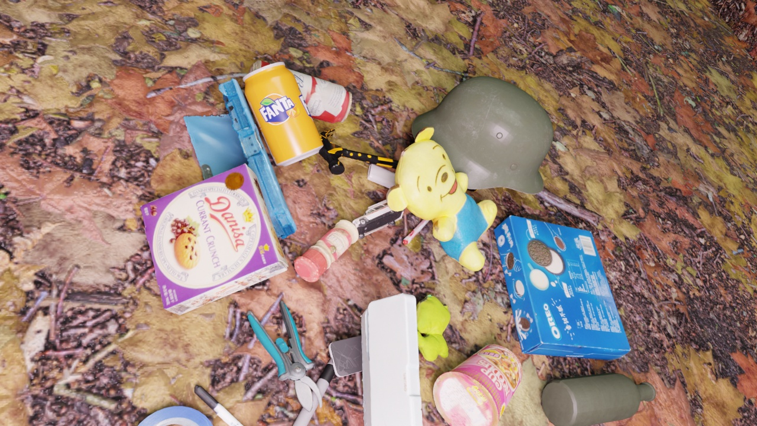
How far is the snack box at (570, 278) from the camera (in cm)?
94.4
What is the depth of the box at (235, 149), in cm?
77.7
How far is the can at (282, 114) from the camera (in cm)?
82.0
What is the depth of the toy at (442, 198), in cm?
87.3
